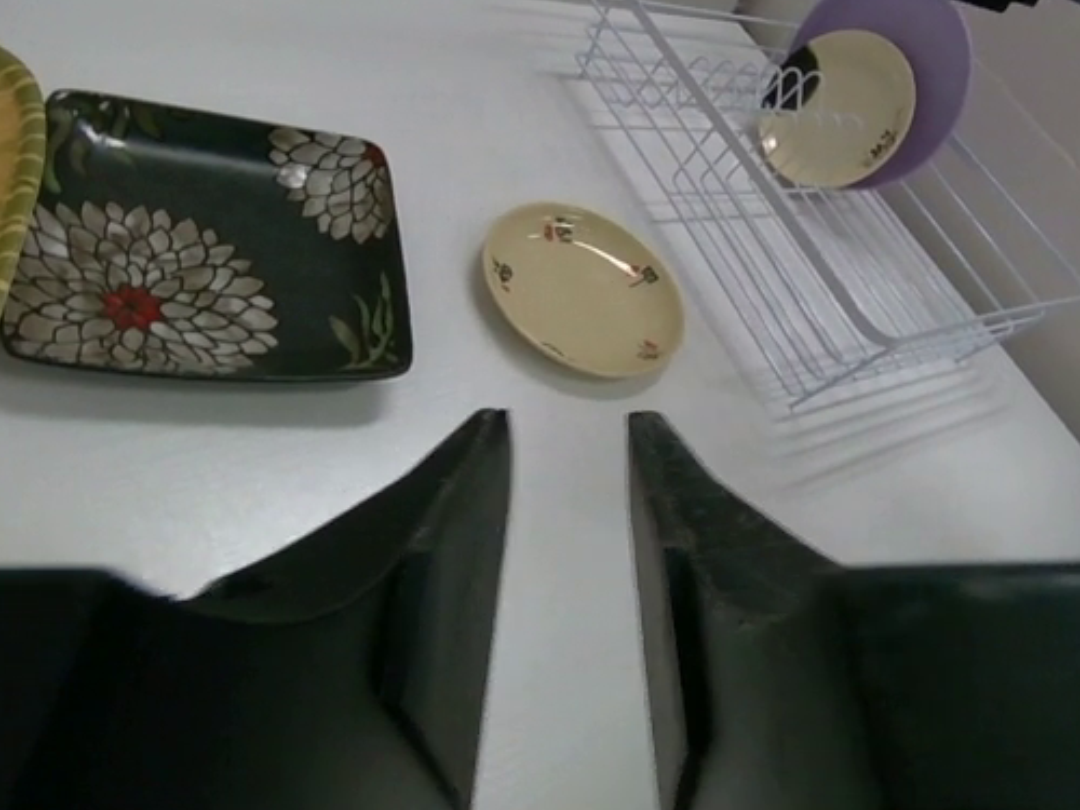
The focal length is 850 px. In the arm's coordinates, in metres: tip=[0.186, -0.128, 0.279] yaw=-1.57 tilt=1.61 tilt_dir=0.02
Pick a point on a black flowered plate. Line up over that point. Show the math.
Black flowered plate: at (206, 245)
Going straight down, the gripper lands at: (290, 784)
Offset right in the image ≈ -0.106 m
Offset up in the image ≈ 0.259 m
Image right, in the arm's axes = (cos(yaw), sin(yaw)) = (cos(-1.57), sin(-1.57)) = (0.001, -1.000)
Image up, in the arm's axes = (-sin(yaw), cos(yaw)) = (1.000, 0.001)
Move = offset right × image right + offset up × image up = -0.106 × (0.001, -1.000) + 0.259 × (1.000, 0.001) = (0.259, 0.106) m
New position = tip + move = (0.186, -0.128) + (0.259, 0.106) = (0.445, -0.022) m
Distance to move = √(0.259² + 0.106²) = 0.280 m
Lined up to begin with (within 0.02 m)? 0.280 ≥ 0.02, so no
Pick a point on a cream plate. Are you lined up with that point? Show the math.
Cream plate: at (588, 297)
Going straight down, the gripper lands at: (290, 784)
Offset right in the image ≈ 0.130 m
Offset up in the image ≈ 0.320 m
Image right, in the arm's axes = (cos(yaw), sin(yaw)) = (cos(-1.57), sin(-1.57)) = (0.001, -1.000)
Image up, in the arm's axes = (-sin(yaw), cos(yaw)) = (1.000, 0.001)
Move = offset right × image right + offset up × image up = 0.130 × (0.001, -1.000) + 0.320 × (1.000, 0.001) = (0.320, -0.130) m
New position = tip + move = (0.186, -0.128) + (0.320, -0.130) = (0.506, -0.258) m
Distance to move = √(0.320² + (-0.130)²) = 0.345 m
Lined up (within 0.02 m)? 0.345 ≥ 0.02, so no
